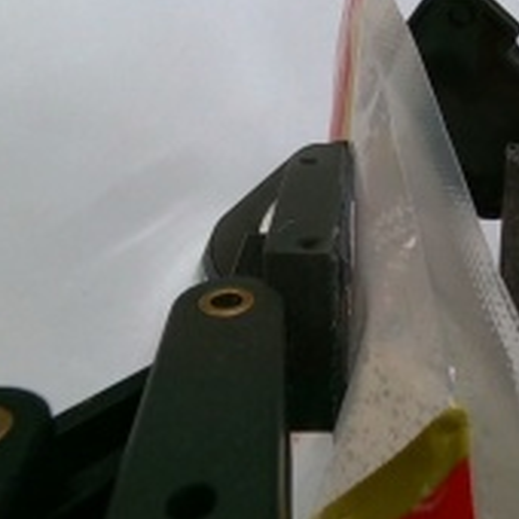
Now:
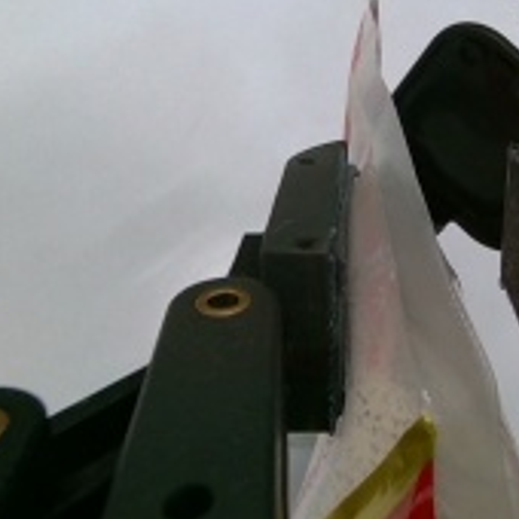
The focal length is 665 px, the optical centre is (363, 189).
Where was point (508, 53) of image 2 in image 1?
[494, 13]
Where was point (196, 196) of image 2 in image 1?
[183, 168]
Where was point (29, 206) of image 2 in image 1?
[13, 170]
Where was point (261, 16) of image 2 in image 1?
out of view
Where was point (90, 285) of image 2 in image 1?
[73, 251]
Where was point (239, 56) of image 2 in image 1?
[230, 33]
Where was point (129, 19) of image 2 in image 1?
out of view
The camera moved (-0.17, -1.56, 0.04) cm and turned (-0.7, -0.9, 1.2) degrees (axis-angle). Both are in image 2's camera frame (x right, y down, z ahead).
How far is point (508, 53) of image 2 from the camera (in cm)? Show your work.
Same point in image 1: (494, 13)
Lens distortion: small
Corrected for the turn = (494, 13) rotated by (0.7, 0.9, -1.2) degrees = (502, 1)
Parallax in y = 1 - 53 = -52 px
Pixels from centre = 1 - 189 = -188 px
Depth = (focal length * move down - pixels from centre * move ahead) / parallax = (665 * (-1.56) - (-188) * 0.04) / (-52) = (-1037.4 - (-7.52)) / (-52) = -1029.88 / (-52) = 19.8 cm
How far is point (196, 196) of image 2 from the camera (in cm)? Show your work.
Same point in image 1: (183, 168)
Lens distortion: small
Corrected for the turn = (183, 168) rotated by (0.7, 0.9, -1.2) degrees = (194, 164)
Parallax in y = 164 - 196 = -32 px
Pixels from centre = 164 - 189 = -25 px
Depth = (focal length * move down - pixels from centre * move ahead) / parallax = (665 * (-1.56) - (-25) * 0.04) / (-32) = (-1037.4 - (-1)) / (-32) = -1036.4 / (-32) = 32.4 cm
